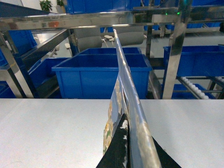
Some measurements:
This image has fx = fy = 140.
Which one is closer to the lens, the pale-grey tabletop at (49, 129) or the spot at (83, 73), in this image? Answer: The pale-grey tabletop at (49, 129).
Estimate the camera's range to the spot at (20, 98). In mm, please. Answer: Around 689 mm.
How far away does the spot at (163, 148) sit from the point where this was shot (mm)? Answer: Around 433 mm.
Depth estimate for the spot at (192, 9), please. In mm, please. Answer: Around 421 mm.
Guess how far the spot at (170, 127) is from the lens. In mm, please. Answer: Around 495 mm.
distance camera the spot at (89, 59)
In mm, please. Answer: Around 990 mm.
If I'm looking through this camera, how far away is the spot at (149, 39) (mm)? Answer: Around 1177 mm.
